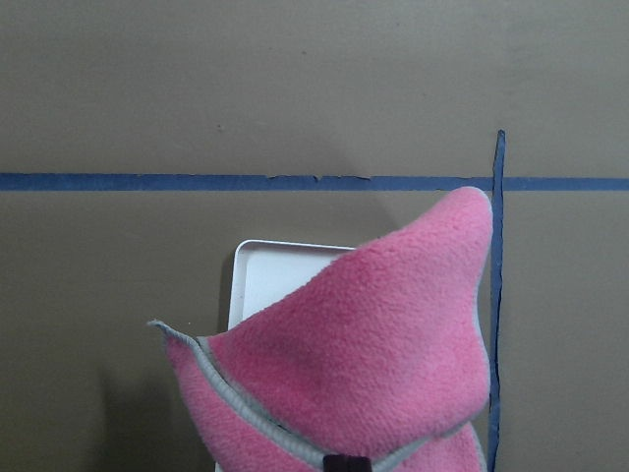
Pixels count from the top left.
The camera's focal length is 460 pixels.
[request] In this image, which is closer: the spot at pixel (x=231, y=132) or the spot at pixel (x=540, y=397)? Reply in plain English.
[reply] For the spot at pixel (x=231, y=132) versus the spot at pixel (x=540, y=397), closer to the camera is the spot at pixel (x=231, y=132).
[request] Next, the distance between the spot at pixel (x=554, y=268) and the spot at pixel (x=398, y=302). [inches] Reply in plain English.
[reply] Taking depth into account, the spot at pixel (x=554, y=268) and the spot at pixel (x=398, y=302) are 10.0 inches apart.
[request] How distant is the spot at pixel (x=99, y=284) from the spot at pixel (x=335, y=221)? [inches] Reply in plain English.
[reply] From the spot at pixel (x=335, y=221) to the spot at pixel (x=99, y=284) it is 5.9 inches.
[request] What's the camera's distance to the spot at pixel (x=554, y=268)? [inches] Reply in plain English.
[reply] The photo places the spot at pixel (x=554, y=268) at a depth of 13.8 inches.
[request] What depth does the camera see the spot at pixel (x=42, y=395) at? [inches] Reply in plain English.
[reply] The distance from the camera to the spot at pixel (x=42, y=395) is 10.4 inches.
